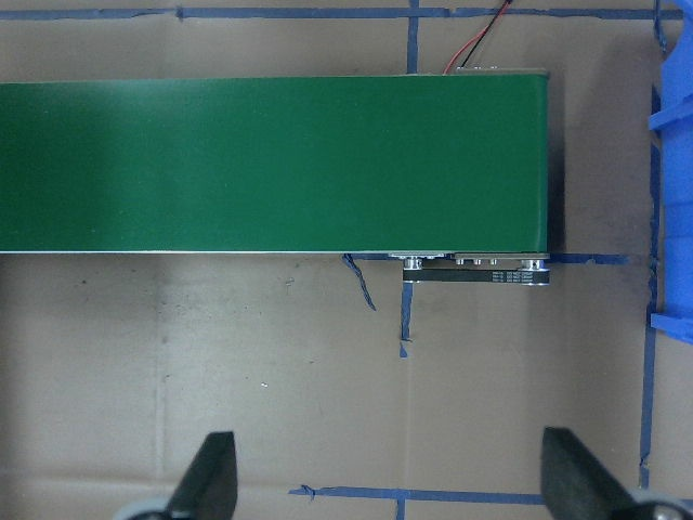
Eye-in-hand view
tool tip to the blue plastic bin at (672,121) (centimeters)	43.6
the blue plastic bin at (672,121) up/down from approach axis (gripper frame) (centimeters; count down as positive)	-14.8
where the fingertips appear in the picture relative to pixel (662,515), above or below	above
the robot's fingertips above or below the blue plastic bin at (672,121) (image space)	below
